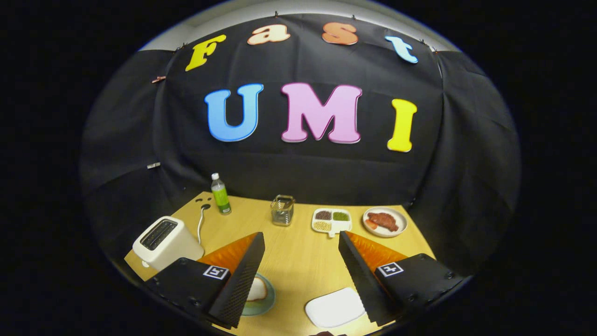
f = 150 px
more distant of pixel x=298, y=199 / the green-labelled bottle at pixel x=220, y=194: pixel x=298, y=199
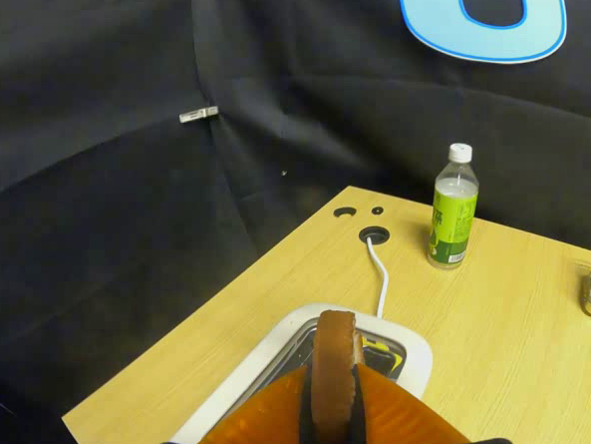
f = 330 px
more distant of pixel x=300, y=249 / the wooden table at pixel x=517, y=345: pixel x=300, y=249
